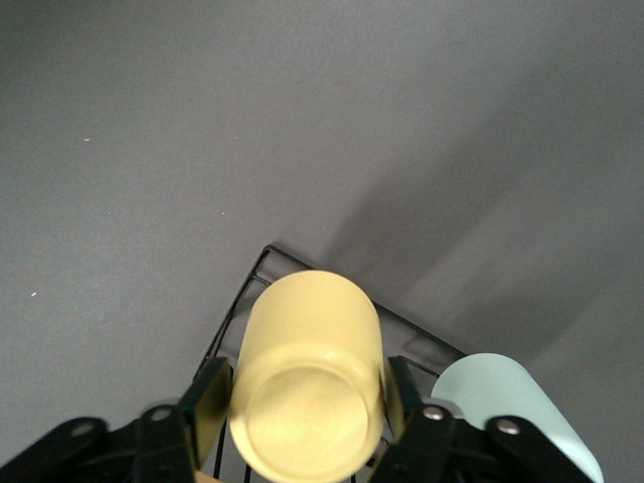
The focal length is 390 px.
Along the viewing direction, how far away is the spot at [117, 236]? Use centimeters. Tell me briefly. Depth: 30.1 centimeters.
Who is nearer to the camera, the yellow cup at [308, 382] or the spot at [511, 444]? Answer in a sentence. The spot at [511, 444] is nearer.
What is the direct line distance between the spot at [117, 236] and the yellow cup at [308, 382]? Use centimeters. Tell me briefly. Somewhere around 22.7 centimeters.
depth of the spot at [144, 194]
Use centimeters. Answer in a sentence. I'd estimate 29.7 centimeters.
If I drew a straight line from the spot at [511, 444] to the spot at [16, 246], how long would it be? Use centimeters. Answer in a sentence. My estimate is 35.1 centimeters.
